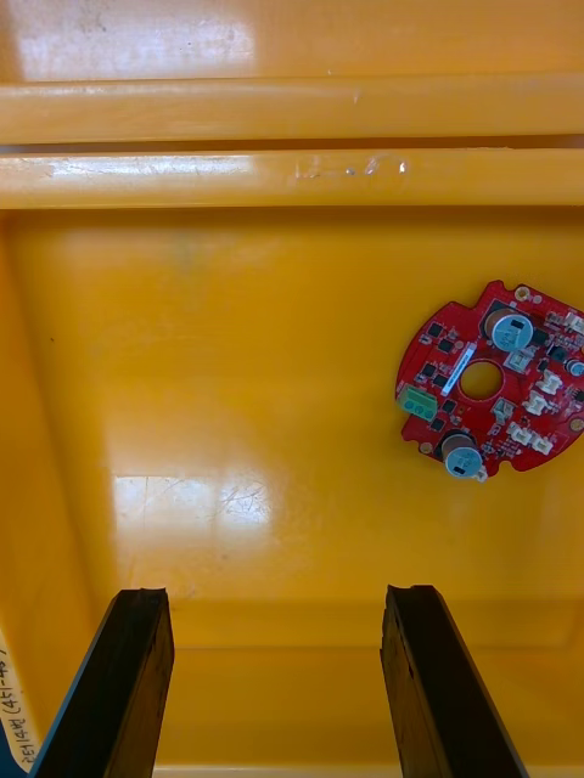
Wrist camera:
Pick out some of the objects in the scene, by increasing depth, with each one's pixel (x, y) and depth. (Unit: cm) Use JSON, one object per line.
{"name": "yellow plastic bin", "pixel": [228, 227], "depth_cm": 20.4}
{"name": "red circuit board", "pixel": [544, 399], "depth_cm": 21.8}

